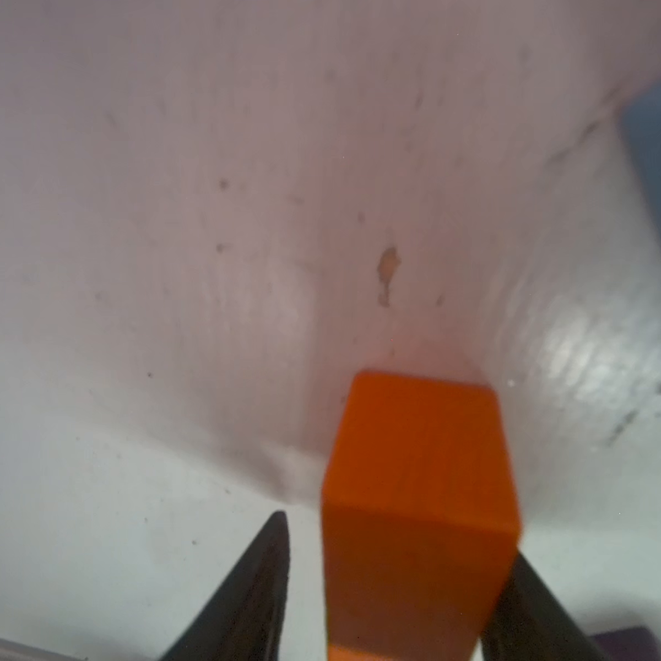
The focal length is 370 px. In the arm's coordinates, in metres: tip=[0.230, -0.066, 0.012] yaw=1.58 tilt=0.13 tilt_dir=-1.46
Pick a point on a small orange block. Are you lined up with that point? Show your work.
Small orange block: pixel (421, 521)
Where the gripper would land: (377, 533)
Offset right in the picture ≈ 0.010 m
Offset up in the picture ≈ 0.040 m
Picture right, in the arm's axes = (cos(yaw), sin(yaw)) = (cos(1.58), sin(1.58)) = (-0.009, 1.000)
Picture up, in the arm's axes = (-sin(yaw), cos(yaw)) = (-1.000, -0.009)
Move = offset right * picture right + offset up * picture up = 0.010 * (-0.009, 1.000) + 0.040 * (-1.000, -0.009) = (-0.040, 0.010) m
Goal = tip + move = (0.230, -0.066) + (-0.040, 0.010) = (0.190, -0.056) m
Distance to move = sqrt((-0.040)^2 + 0.010^2) = 0.041 m
Lined up (within 0.02 m)? 0.041 >= 0.02, so no
